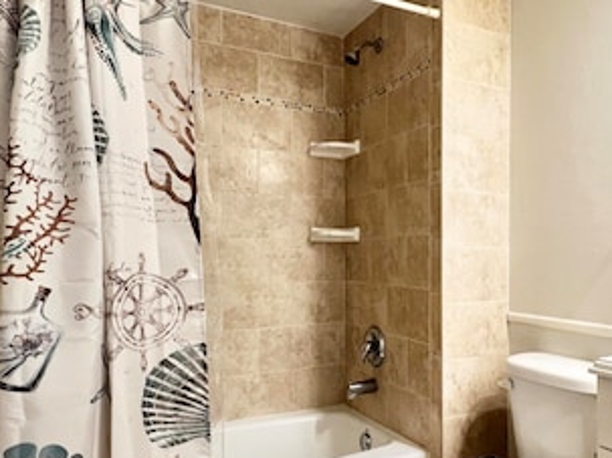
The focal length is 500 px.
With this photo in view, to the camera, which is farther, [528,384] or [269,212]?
[269,212]

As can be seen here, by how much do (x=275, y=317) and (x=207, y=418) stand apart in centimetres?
99

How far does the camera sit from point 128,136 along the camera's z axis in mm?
1405

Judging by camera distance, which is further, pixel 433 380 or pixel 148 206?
pixel 433 380

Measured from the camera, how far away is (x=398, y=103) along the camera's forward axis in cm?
205

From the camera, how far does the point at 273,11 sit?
237 centimetres

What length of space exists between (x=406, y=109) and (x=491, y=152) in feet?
1.26

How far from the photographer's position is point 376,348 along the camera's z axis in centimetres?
213

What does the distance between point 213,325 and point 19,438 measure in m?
0.78

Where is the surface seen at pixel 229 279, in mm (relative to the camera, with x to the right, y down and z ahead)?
(-312, 236, 2345)

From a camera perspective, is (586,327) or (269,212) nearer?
(586,327)

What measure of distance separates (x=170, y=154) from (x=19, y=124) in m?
0.33

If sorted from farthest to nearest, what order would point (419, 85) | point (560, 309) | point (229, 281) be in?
1. point (229, 281)
2. point (419, 85)
3. point (560, 309)

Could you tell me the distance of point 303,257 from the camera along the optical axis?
2465mm

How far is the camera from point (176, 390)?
4.63 feet

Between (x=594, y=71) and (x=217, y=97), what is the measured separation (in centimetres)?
155

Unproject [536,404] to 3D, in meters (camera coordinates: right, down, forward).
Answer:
(0.71, 0.54, 1.40)

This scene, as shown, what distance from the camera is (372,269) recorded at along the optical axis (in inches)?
88.1

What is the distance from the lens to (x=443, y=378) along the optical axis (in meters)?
1.71

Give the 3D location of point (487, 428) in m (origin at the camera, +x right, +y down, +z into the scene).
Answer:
(0.70, 0.76, 1.77)

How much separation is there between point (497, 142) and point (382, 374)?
1075 millimetres

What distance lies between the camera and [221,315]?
2283 millimetres

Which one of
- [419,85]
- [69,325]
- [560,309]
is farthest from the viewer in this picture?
[419,85]
